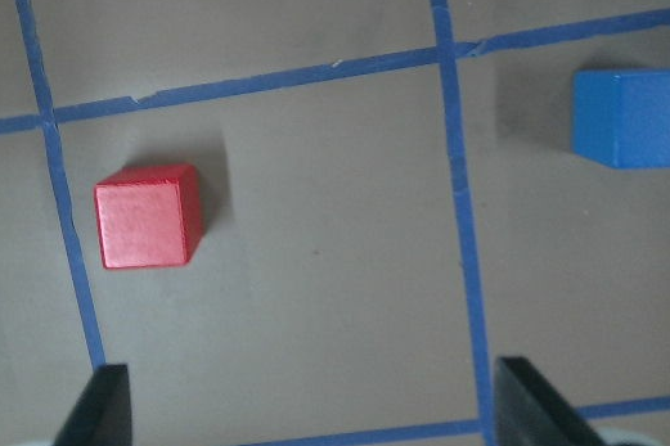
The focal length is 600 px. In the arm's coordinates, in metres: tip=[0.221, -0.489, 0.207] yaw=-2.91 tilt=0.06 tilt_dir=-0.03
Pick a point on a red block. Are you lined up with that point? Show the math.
Red block: pixel (148, 207)
Where the gripper would land: (305, 216)
Gap right in the picture ≈ -0.085 m
Gap up in the picture ≈ 0.016 m
Picture right, in the arm's axes = (cos(yaw), sin(yaw)) = (cos(-2.91), sin(-2.91)) = (-0.973, -0.230)
Picture up, in the arm's axes = (-sin(yaw), cos(yaw)) = (0.230, -0.973)
Move = gap right * picture right + gap up * picture up = -0.085 * (-0.973, -0.230) + 0.016 * (0.230, -0.973) = (0.086, 0.004) m
New position = tip + move = (0.221, -0.489) + (0.086, 0.004) = (0.307, -0.485) m
Distance to move = sqrt(0.086^2 + 0.004^2) = 0.086 m
Lined up (within 0.02 m)? 0.086 >= 0.02, so no
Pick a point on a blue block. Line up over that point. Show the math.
Blue block: pixel (623, 118)
Where the gripper would land: (305, 216)
Gap right in the picture ≈ 0.162 m
Gap up in the picture ≈ 0.059 m
Picture right, in the arm's axes = (cos(yaw), sin(yaw)) = (cos(-2.91), sin(-2.91)) = (-0.973, -0.230)
Picture up, in the arm's axes = (-sin(yaw), cos(yaw)) = (0.230, -0.973)
Move = gap right * picture right + gap up * picture up = 0.162 * (-0.973, -0.230) + 0.059 * (0.230, -0.973) = (-0.144, -0.095) m
New position = tip + move = (0.221, -0.489) + (-0.144, -0.095) = (0.077, -0.584) m
Distance to move = sqrt((-0.144)^2 + (-0.095)^2) = 0.173 m
Lined up before moving (within 0.02 m)? 0.173 >= 0.02, so no
